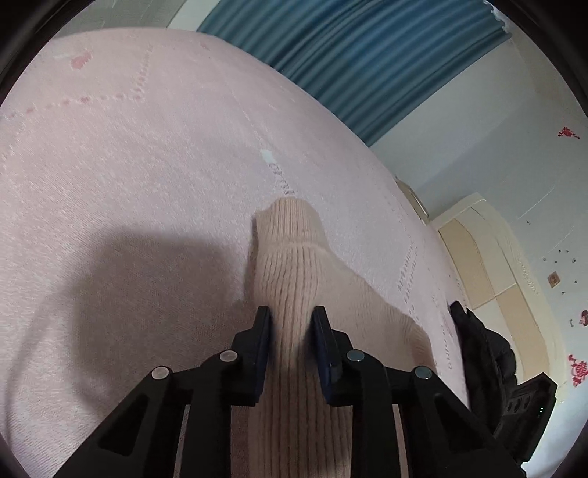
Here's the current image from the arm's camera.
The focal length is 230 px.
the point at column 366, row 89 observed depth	1416 millimeters
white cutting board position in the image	no white cutting board visible
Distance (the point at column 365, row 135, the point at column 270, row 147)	1805 millimeters
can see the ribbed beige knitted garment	yes
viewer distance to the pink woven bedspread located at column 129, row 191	128 millimeters
